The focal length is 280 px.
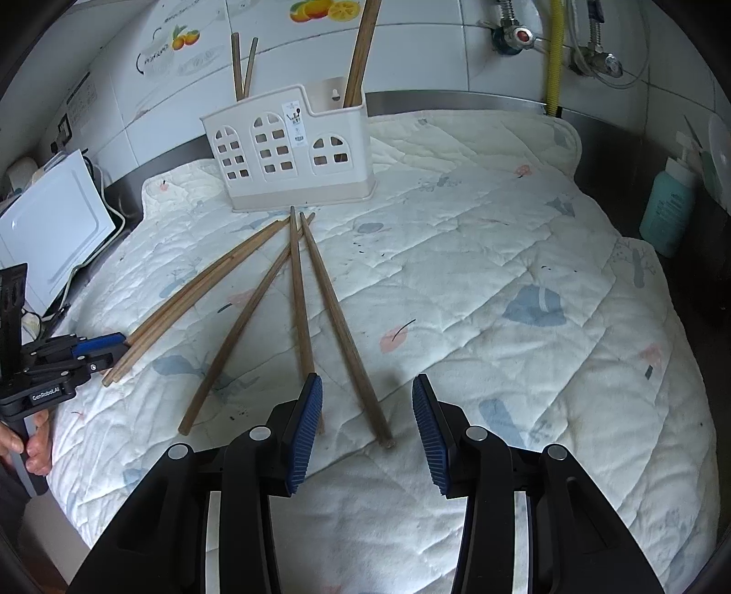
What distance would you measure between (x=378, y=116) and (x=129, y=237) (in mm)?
499

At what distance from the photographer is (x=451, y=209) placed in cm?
26.0

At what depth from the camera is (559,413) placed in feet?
0.366

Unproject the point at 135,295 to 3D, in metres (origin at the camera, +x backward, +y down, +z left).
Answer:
(-0.240, -0.017, 0.261)

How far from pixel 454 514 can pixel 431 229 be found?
0.706 feet

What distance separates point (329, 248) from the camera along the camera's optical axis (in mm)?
234

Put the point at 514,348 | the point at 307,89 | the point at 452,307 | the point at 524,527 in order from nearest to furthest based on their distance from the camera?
the point at 524,527
the point at 514,348
the point at 452,307
the point at 307,89

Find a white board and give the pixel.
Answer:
(50,233)

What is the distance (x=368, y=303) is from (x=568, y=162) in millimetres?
368

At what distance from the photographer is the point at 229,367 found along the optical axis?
0.161 meters

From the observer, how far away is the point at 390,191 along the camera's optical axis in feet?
0.996

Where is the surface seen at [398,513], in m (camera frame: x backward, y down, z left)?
(-0.096, 0.086, -0.014)

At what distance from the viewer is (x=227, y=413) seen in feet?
0.454

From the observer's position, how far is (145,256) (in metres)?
0.304

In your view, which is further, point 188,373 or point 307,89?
point 307,89

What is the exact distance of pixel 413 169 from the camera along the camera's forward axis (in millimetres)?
341

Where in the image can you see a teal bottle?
[667,204]

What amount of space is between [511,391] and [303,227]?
225mm

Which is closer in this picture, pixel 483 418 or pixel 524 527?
pixel 524 527
